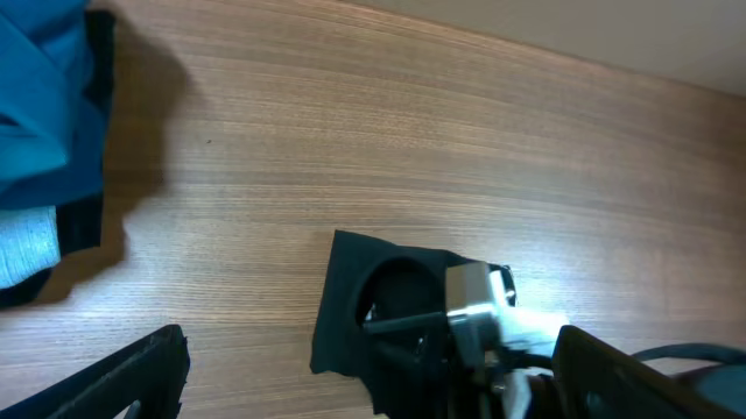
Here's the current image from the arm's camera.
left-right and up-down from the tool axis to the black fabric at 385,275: 1.2cm to the right, then 17.4cm down
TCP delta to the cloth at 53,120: 20.2cm to the left, then 1.9cm up, then 16.5cm forward
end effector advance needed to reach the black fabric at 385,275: 27.0cm
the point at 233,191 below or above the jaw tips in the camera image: above
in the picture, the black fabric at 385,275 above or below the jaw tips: above
